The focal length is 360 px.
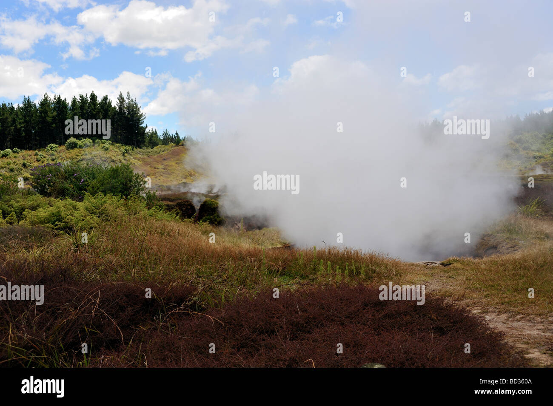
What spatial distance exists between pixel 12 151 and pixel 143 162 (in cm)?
1794

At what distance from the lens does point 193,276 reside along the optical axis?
5.38 m

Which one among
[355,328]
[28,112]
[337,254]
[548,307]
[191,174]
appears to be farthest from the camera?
[28,112]

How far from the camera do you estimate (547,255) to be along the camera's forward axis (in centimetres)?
694

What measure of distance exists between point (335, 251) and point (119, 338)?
516 centimetres

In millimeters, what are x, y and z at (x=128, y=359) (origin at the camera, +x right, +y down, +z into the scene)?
(-1361, 1438, 3330)

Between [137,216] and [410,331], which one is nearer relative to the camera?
[410,331]

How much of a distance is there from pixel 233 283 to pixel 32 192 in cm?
1026

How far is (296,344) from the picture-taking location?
3.25 metres

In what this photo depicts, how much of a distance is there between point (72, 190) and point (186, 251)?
312 inches

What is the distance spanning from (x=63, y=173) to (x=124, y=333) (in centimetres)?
1165

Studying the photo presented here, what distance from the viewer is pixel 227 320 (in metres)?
3.82

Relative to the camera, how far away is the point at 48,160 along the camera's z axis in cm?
3136

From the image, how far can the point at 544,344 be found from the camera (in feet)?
12.0

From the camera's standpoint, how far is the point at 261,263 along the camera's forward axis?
7.04 m

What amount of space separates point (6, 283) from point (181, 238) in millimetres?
3691

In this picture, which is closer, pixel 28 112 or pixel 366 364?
pixel 366 364

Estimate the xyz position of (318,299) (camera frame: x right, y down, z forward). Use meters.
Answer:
(0.50, 1.15, 4.30)

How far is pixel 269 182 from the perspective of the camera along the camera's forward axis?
14.1 metres

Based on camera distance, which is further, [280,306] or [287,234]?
[287,234]

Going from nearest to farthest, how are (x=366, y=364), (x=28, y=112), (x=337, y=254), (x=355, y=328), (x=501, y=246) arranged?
(x=366, y=364)
(x=355, y=328)
(x=337, y=254)
(x=501, y=246)
(x=28, y=112)

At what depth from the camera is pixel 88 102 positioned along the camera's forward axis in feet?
139

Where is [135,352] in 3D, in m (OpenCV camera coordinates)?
(-1.33, 1.41, 3.43)
